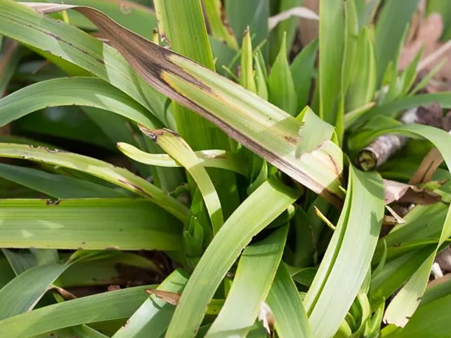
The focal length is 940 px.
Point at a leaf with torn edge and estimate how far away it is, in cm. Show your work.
Pixel: (223, 106)
Opposite edges: (29, 3), (341, 190)
Span in the image = sqrt((341 - 29)^2 + (190 - 3)^2) = 364 px
Actual span: about 13.7 cm
Depth = focal length * actual span / span in the image = 940 * 13.7 / 364 = 35.4 cm
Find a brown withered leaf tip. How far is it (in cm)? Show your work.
Pixel: (166, 296)
Opposite edges: (145, 290), (179, 300)
Span in the image = sqrt((179 - 145)^2 + (300 - 290)^2) = 35 px
Actual span: about 1.3 cm
Depth = focal length * actual span / span in the image = 940 * 1.3 / 35 = 34.9 cm
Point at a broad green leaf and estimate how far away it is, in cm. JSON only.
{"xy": [209, 283], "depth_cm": 33.4}
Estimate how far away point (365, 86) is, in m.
0.433
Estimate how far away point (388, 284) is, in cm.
38.1
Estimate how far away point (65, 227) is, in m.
0.367
